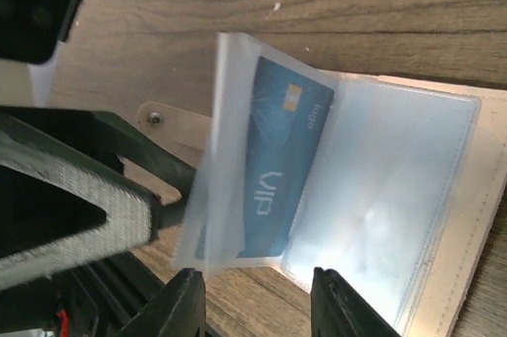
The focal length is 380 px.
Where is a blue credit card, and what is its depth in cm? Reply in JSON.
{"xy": [291, 103], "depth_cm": 15.8}
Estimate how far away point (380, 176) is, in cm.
15.5
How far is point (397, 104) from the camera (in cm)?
15.6
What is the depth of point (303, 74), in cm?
15.9
